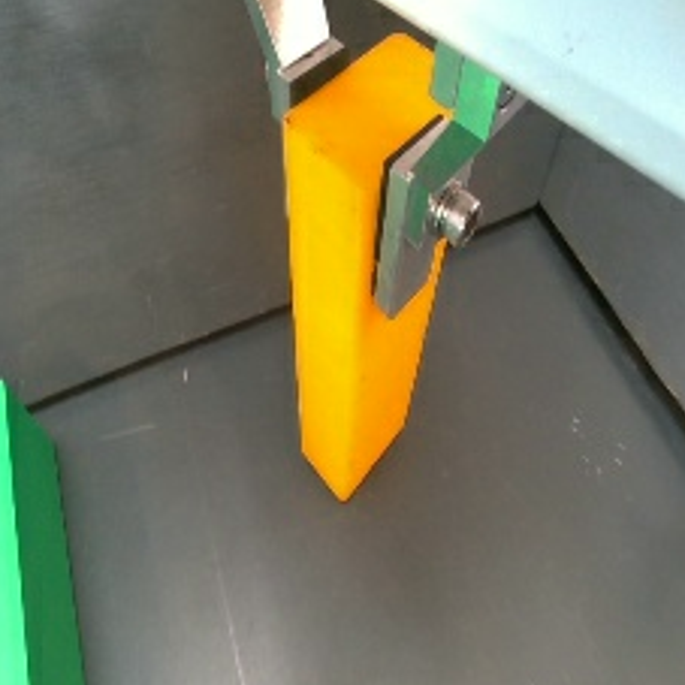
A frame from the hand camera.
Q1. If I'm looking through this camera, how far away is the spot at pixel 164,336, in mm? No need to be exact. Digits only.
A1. 260

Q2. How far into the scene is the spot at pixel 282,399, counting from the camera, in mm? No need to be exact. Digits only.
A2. 263

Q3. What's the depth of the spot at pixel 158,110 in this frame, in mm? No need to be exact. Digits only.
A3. 241

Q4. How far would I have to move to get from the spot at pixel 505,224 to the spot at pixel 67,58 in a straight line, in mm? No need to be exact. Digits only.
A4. 272

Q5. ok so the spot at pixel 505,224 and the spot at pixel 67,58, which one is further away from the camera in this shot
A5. spot at pixel 505,224

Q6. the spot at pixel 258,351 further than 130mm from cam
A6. yes

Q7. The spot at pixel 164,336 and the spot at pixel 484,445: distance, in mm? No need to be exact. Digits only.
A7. 181

